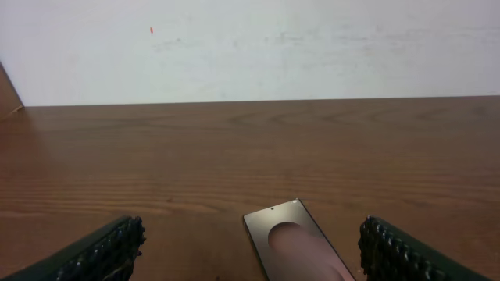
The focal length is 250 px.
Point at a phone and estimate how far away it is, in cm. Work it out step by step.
Pixel: (298, 254)
Edge pixels: (261, 263), (324, 237)
Span in the image = √((324 − 261)² + (263 − 237)²) = 68 px
True span ≈ 7.4 cm
Distance = focal length × true span ÷ span in the image = 250 × 7.4 ÷ 68 = 27.2 cm
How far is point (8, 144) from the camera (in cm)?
46.3
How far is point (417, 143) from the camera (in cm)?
44.4
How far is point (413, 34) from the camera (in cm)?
54.9
